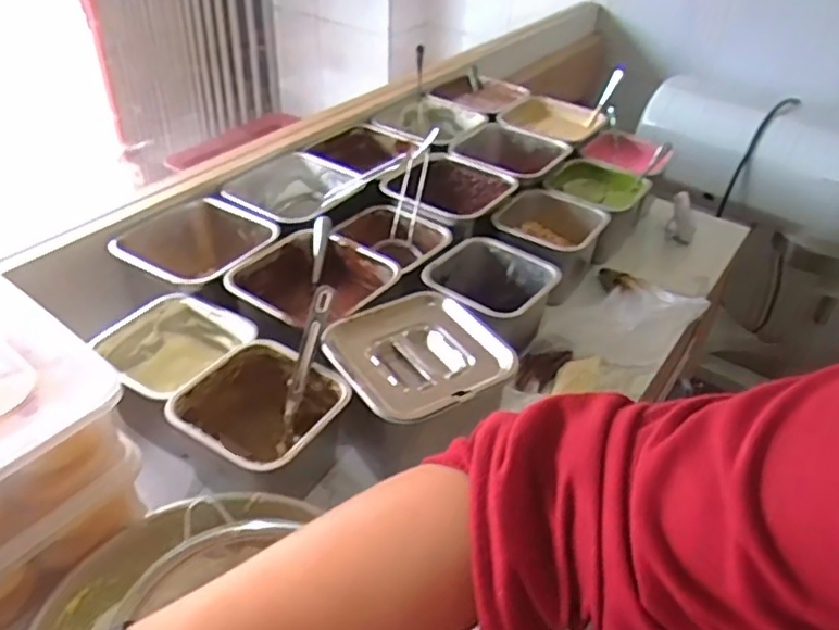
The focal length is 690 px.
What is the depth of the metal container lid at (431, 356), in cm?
59.9
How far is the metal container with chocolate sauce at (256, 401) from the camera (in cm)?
58.6
